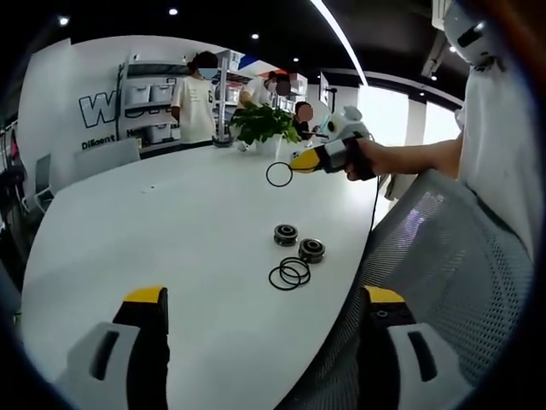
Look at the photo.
Which of the point at (x=177, y=344) and the point at (x=367, y=222) is the camera farther from?
The point at (x=367, y=222).
The point at (x=345, y=296) and the point at (x=368, y=97): distance?
235 inches.
Camera-to-point at (x=345, y=296) range?
8 inches.
Depth estimate for the point at (x=231, y=73), please.
90 inches.
In this picture, how far from the camera is the point at (x=368, y=163)?
12 inches.
From the viewpoint of this shot, is the point at (x=368, y=97) under 300 inches away? Reply YES or NO.
YES.
